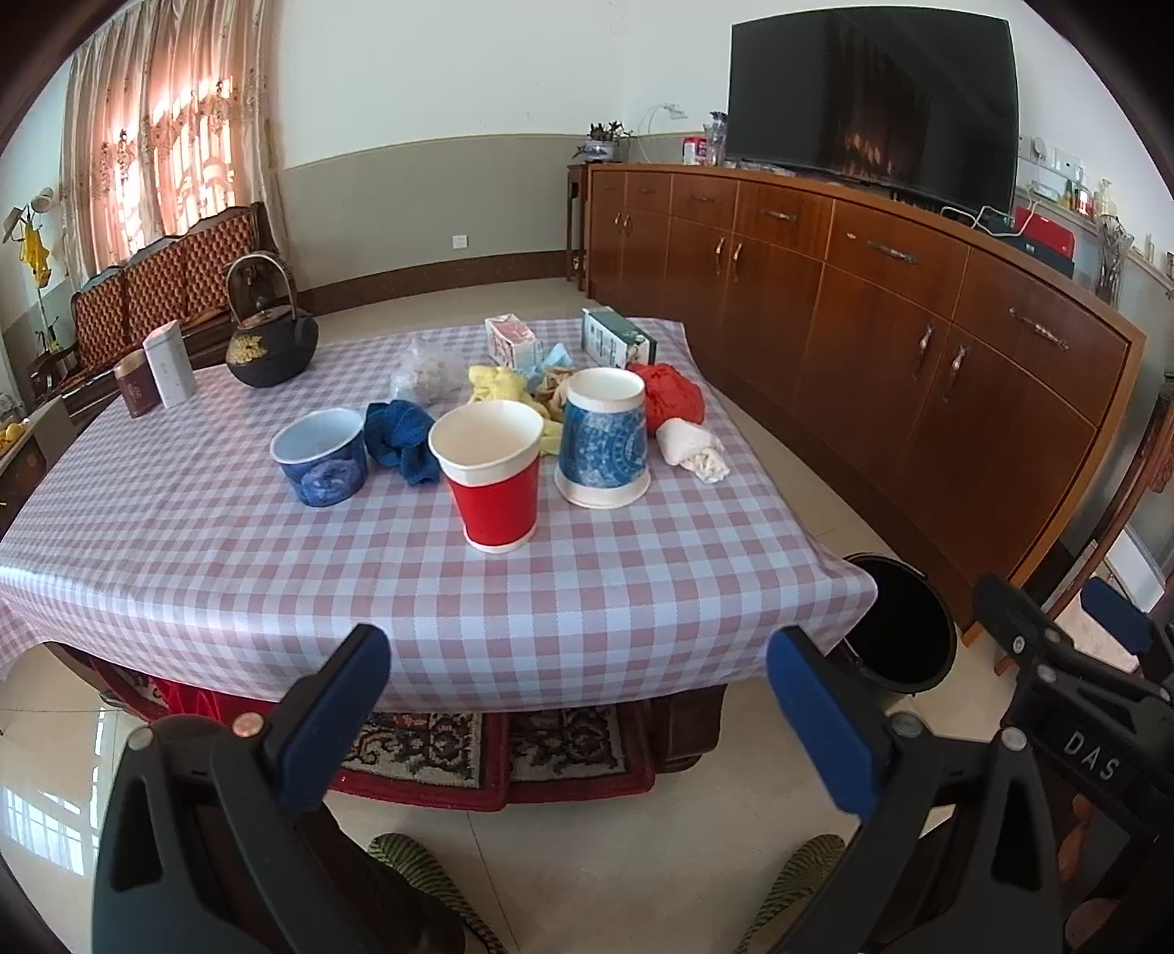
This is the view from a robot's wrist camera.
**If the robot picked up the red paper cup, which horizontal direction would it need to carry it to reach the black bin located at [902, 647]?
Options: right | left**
right

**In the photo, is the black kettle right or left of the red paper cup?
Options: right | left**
left

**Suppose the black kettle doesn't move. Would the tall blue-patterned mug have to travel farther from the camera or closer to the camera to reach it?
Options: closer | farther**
farther

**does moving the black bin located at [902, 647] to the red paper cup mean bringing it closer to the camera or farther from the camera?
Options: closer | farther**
closer

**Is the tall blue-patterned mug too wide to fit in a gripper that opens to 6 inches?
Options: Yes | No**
No

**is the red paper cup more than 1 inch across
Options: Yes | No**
Yes

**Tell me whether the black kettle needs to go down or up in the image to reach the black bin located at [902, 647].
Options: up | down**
down

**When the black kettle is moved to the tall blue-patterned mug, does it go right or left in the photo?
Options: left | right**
right

